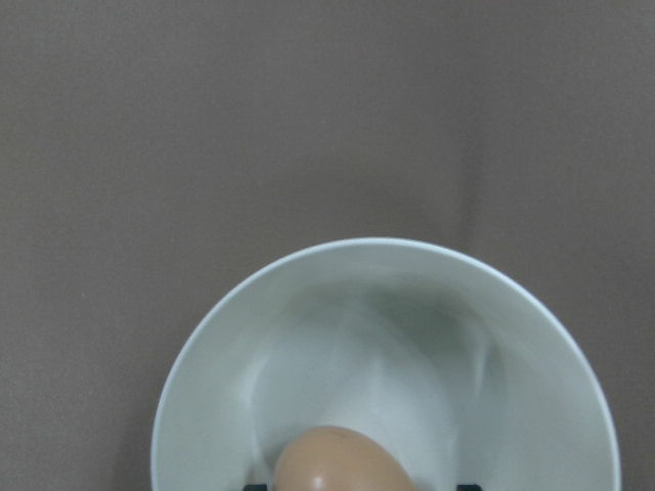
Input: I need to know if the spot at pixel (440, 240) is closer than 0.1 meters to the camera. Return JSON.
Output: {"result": false}
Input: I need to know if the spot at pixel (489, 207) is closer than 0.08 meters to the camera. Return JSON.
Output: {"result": false}
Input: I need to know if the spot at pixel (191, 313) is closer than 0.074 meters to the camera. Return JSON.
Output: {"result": false}
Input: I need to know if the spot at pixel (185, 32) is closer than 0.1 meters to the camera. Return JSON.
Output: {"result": false}
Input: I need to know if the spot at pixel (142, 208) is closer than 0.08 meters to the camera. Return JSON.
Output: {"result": false}
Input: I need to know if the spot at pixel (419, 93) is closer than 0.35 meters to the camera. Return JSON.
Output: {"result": true}
